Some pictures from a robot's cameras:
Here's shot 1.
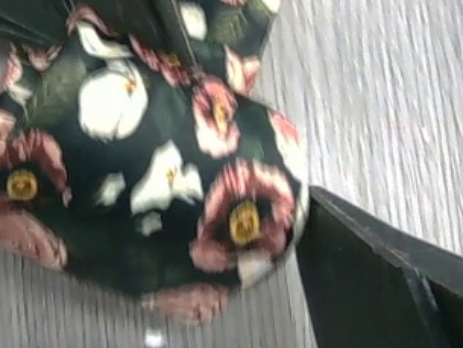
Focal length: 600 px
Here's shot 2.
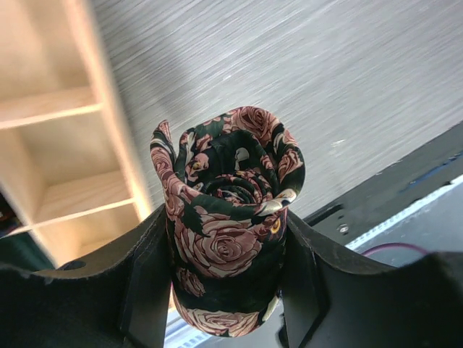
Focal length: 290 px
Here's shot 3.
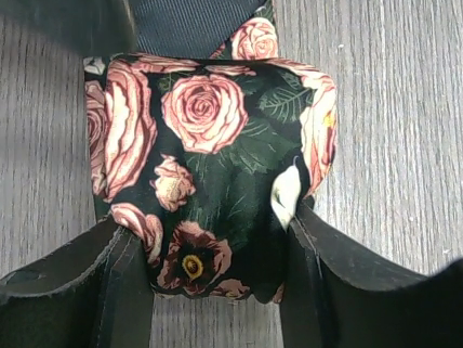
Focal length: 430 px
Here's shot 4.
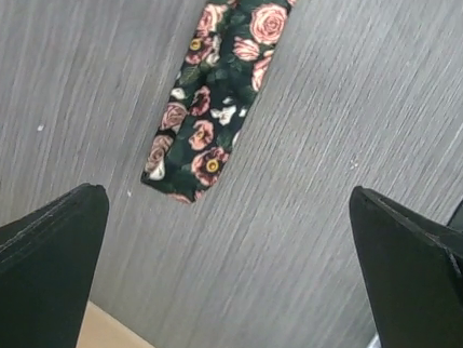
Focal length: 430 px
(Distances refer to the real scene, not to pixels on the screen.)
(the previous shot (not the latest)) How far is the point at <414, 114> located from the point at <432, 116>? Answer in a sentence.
The 3D distance between the point at <414, 114> and the point at <432, 116> comes to 0.8 centimetres.
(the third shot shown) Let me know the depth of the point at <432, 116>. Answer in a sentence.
The point at <432, 116> is at a depth of 17.6 centimetres.
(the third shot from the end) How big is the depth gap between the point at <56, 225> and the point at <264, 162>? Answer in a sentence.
From the camera, the point at <56, 225> is more distant than the point at <264, 162> by 10.2 centimetres.
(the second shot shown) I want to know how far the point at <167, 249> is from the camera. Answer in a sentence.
The point at <167, 249> is at a depth of 10.7 centimetres.
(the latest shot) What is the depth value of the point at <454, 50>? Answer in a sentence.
From the lens, the point at <454, 50> is about 25.7 centimetres away.
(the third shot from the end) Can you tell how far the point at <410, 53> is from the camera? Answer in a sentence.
The range from the camera to the point at <410, 53> is 29.2 centimetres.
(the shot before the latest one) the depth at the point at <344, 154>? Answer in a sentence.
Looking through the camera, the point at <344, 154> is about 17.2 centimetres away.
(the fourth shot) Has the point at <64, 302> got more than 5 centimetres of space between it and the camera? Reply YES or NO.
YES
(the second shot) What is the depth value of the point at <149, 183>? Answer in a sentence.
Judging by eye, the point at <149, 183> is 27.4 centimetres from the camera.
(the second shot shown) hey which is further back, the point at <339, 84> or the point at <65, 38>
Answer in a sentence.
When the point at <339, 84> and the point at <65, 38> are compared by camera distance, the farther is the point at <339, 84>.
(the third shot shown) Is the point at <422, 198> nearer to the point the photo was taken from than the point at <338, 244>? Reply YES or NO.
NO
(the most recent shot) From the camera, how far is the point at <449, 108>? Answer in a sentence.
The distance between the lens and the point at <449, 108> is 27.1 centimetres.
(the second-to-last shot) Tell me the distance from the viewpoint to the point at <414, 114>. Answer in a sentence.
In camera coordinates, the point at <414, 114> has a depth of 17.6 centimetres.
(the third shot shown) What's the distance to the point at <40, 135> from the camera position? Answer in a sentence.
The point at <40, 135> lies at roughly 16.2 centimetres from the camera.
